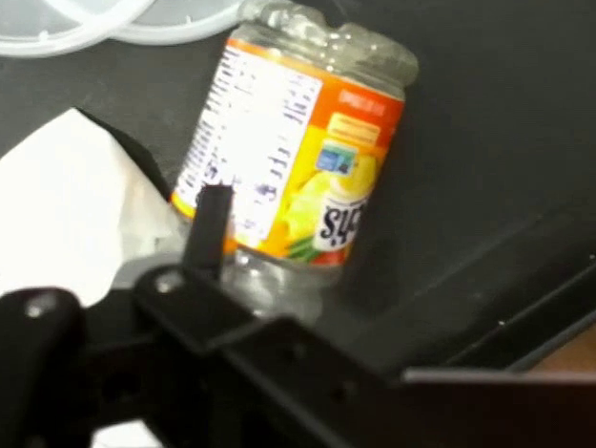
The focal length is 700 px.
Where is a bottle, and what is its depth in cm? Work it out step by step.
Pixel: (305, 99)
Edges: (197, 127), (370, 193)
Span in the image = √((370 - 197)² + (193 - 127)²) = 185 px
Real span ≈ 5.8 cm
Distance = focal length × real span / span in the image = 700 × 5.8 / 185 = 21.9 cm
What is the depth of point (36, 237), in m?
0.255
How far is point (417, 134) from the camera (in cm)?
27.4
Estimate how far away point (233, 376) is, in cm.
8.9
